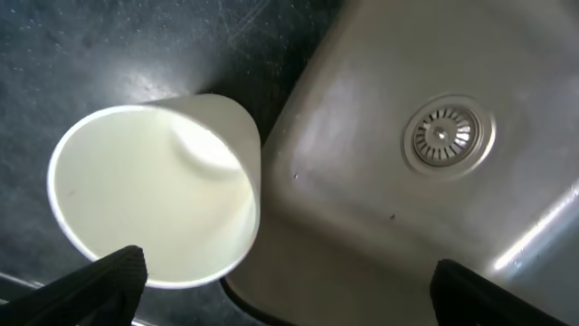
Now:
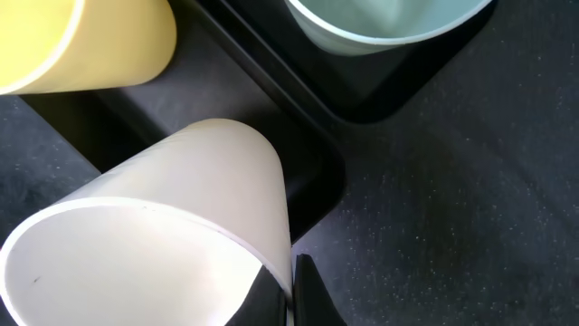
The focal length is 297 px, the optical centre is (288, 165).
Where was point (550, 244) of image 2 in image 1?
out of view
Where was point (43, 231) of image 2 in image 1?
on the gripper
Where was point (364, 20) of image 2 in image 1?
out of view
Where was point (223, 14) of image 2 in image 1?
out of view
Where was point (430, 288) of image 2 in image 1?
out of view
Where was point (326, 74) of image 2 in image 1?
out of view
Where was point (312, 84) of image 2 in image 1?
out of view
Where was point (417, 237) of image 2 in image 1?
out of view
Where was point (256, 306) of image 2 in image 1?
on the gripper
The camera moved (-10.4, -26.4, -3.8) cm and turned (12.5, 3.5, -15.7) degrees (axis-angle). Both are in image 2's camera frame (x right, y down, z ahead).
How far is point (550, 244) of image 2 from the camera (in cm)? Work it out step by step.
Same point in image 1: out of view, so can't triangulate
Depth by eye ≈ 17.2 cm
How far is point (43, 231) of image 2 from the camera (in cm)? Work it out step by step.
Same point in image 1: it moves with the camera, so can't triangulate
Depth by eye ≈ 7.5 cm
